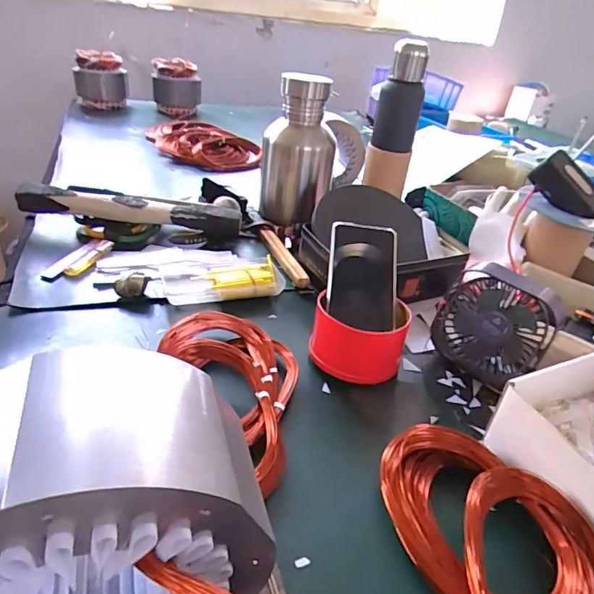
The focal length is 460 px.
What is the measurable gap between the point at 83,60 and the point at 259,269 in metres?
1.163

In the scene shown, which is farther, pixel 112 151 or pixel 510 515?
pixel 112 151

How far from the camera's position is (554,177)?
2.116ft

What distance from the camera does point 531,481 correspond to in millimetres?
356

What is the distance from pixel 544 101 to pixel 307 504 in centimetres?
232.1

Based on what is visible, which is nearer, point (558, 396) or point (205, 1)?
point (558, 396)

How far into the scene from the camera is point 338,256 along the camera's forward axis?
1871 millimetres

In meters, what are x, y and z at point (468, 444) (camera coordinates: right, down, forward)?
(0.145, 0.126, 0.389)

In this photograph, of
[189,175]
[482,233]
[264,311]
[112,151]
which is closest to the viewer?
[264,311]

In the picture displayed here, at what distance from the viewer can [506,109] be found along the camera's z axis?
2196mm

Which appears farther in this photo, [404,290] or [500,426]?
[404,290]

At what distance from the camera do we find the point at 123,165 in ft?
3.586

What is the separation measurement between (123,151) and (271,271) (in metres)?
0.712

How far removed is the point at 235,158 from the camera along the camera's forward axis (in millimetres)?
1111

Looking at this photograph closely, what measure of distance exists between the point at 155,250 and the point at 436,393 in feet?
1.423

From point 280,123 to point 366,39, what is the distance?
1239mm

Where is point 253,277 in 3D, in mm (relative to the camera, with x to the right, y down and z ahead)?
(-57, -26, 595)

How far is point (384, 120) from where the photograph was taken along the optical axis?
34.98 inches

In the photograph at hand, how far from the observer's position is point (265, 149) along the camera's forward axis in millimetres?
775

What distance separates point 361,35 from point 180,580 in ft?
6.260

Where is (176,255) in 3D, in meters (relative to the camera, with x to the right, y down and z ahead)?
(-0.177, -0.060, 0.665)

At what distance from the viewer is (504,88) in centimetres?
209.7

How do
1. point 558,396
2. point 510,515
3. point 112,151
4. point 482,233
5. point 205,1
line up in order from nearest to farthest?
point 510,515
point 558,396
point 482,233
point 112,151
point 205,1
